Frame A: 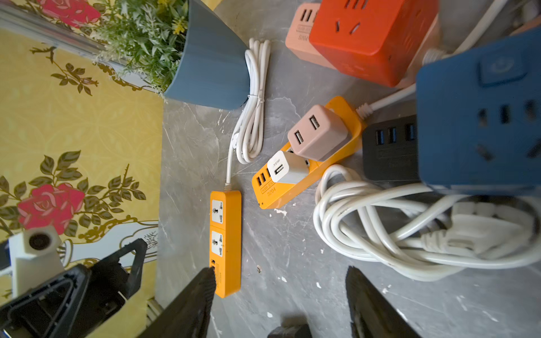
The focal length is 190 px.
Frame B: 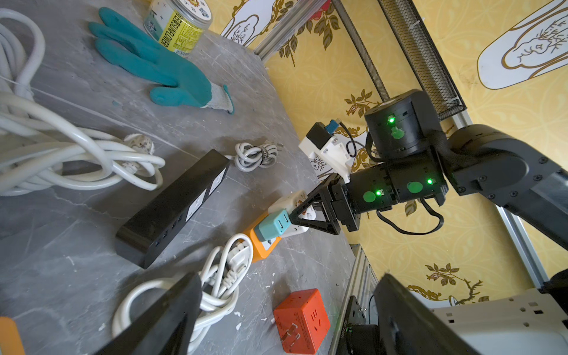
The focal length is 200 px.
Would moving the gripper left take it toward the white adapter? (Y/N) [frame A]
N.
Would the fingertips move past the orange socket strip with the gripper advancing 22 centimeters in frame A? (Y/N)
Y.
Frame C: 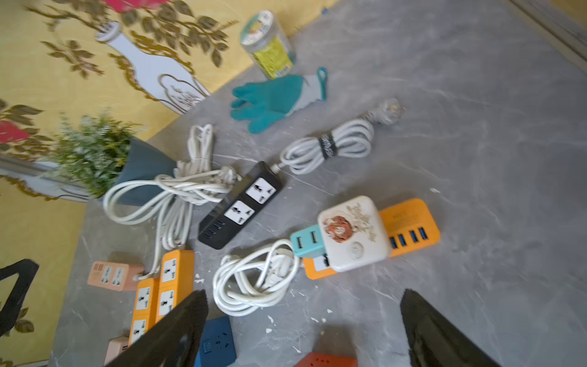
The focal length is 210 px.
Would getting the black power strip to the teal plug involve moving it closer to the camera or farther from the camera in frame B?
Farther.
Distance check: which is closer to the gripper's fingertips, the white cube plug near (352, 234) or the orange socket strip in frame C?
The white cube plug.
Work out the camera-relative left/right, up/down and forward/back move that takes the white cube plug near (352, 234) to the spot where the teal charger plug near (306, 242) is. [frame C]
Left 4.3 centimeters, down 1.6 centimeters, forward 3.1 centimeters.
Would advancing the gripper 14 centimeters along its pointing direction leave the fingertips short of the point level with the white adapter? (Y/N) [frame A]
N.
